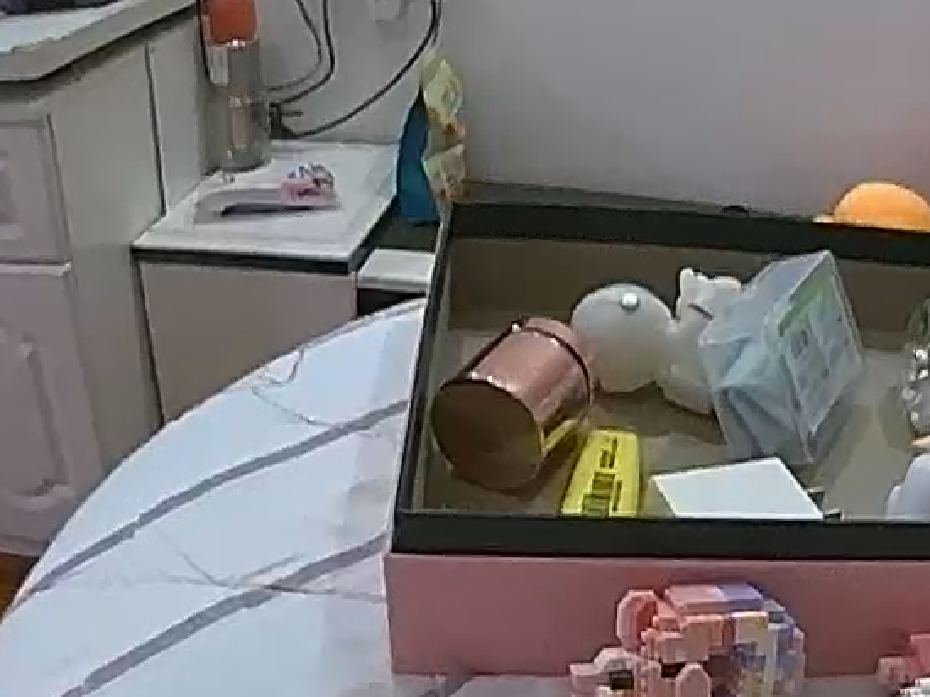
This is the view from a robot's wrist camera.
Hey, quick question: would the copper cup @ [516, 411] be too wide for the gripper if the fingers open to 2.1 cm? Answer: yes
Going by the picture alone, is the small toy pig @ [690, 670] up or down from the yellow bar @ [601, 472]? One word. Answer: down
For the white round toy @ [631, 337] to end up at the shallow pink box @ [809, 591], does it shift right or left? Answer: right
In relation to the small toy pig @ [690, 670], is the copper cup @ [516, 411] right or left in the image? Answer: left
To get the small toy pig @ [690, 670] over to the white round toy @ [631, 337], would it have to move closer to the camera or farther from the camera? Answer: farther
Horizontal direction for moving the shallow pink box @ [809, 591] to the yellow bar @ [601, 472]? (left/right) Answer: left
